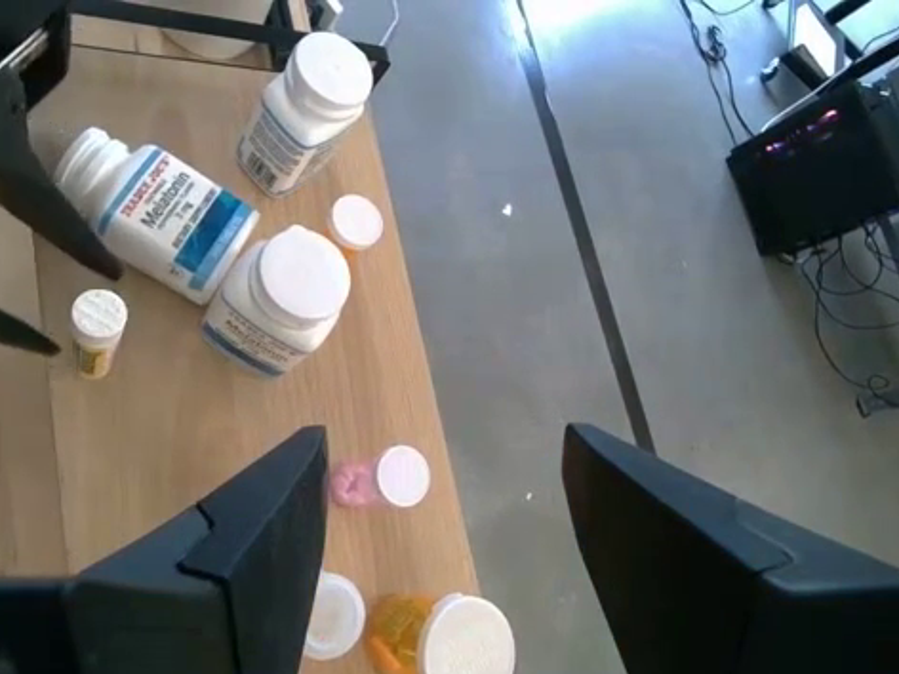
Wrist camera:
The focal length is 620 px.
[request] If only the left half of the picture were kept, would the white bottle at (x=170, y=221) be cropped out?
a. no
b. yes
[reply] a.
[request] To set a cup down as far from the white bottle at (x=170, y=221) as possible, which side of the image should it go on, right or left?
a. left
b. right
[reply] b.
